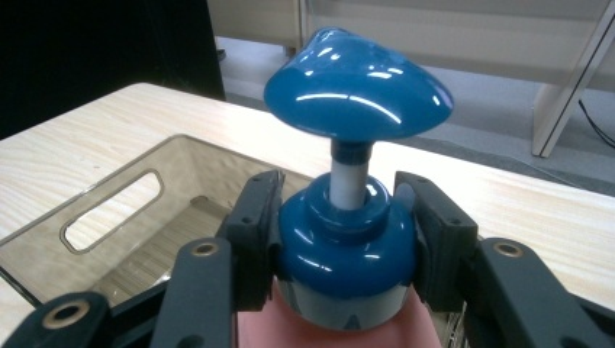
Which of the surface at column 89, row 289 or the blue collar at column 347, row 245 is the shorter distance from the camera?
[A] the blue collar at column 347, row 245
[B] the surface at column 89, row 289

A

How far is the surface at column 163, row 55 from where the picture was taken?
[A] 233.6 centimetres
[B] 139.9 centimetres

B

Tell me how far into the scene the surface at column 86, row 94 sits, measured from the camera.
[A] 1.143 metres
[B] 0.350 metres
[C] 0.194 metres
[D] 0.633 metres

A

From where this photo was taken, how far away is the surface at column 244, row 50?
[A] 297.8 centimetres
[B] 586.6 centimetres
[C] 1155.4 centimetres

A

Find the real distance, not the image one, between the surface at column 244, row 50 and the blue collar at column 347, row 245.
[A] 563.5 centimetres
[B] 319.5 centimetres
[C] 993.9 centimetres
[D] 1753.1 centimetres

B

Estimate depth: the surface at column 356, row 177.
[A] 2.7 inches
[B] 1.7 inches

A

